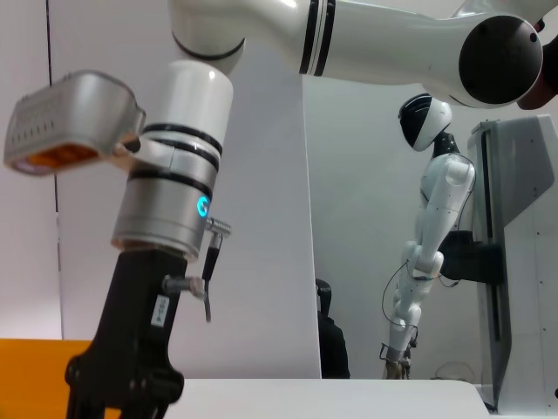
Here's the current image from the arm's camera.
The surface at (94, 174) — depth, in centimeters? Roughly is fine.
About 84 centimeters from the camera.
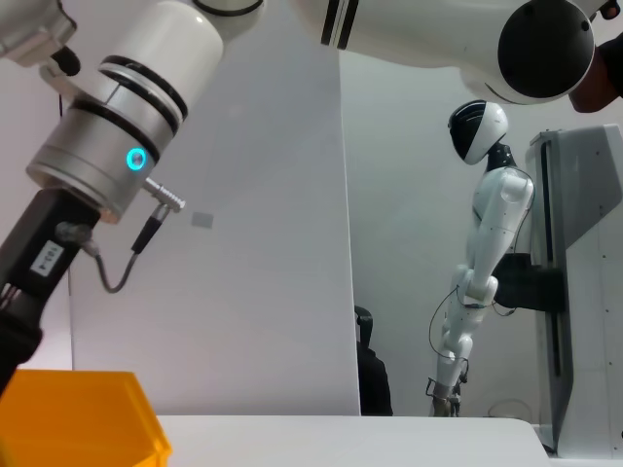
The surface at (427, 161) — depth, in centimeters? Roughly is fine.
About 259 centimeters from the camera.
